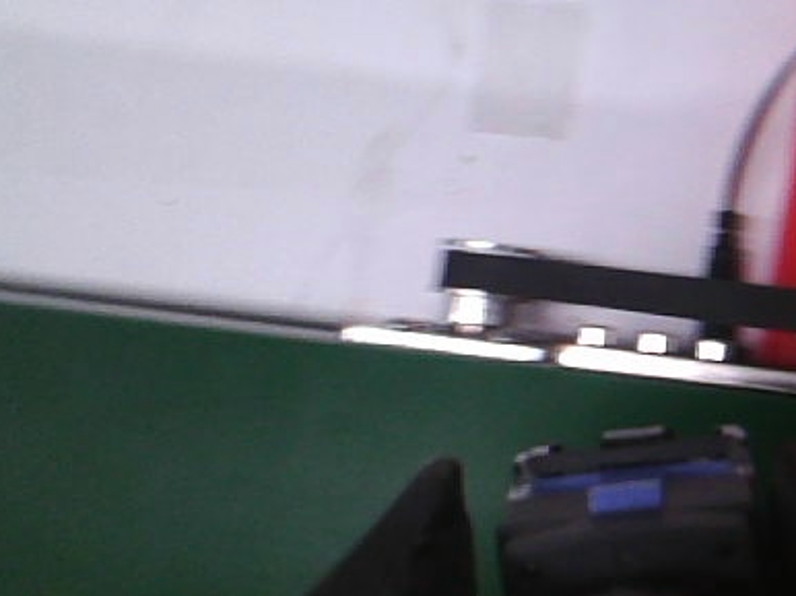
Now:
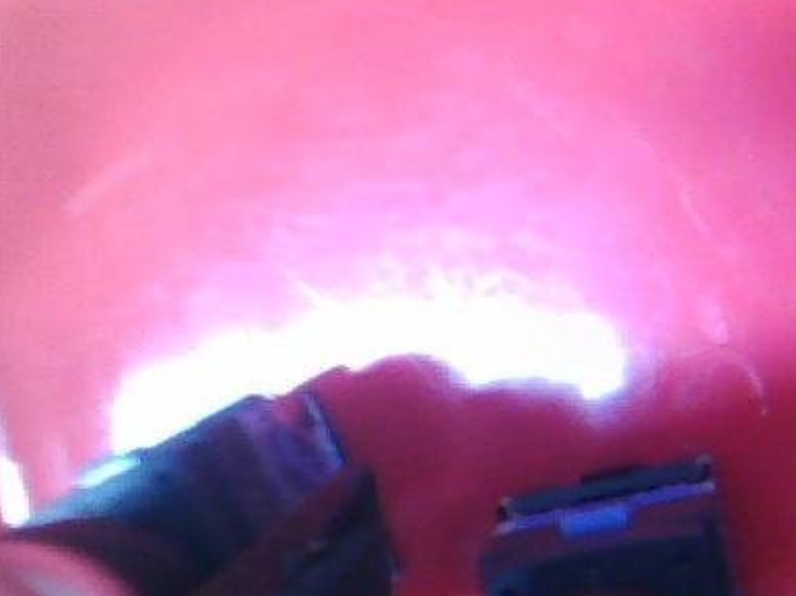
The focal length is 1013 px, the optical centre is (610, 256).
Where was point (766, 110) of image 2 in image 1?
out of view
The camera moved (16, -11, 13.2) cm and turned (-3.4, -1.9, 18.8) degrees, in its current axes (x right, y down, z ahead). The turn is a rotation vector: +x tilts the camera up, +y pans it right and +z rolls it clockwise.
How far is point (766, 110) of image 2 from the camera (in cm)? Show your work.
In image 1: out of view, so can't triangulate
Depth ≈ 15.2 cm
